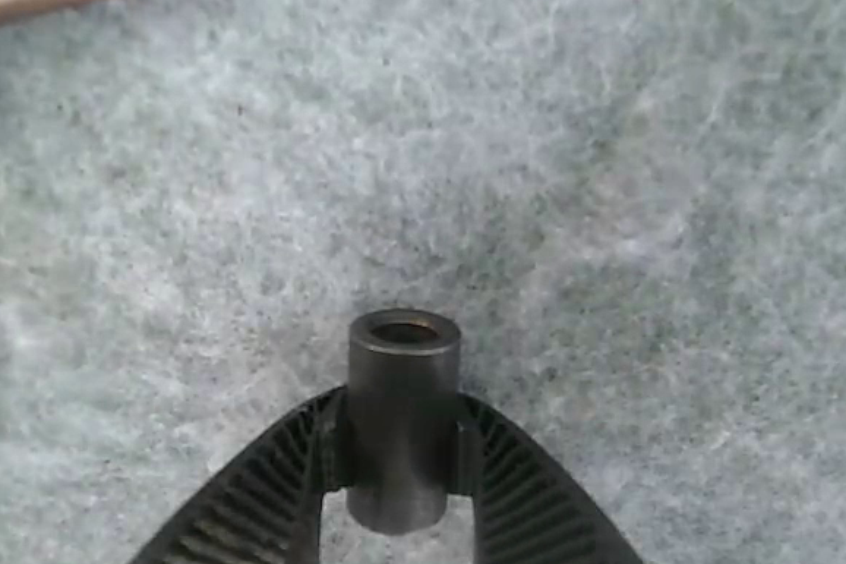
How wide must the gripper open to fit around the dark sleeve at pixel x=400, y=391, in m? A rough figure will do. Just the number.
0.02
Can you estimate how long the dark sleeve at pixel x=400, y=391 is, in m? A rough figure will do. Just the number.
0.04
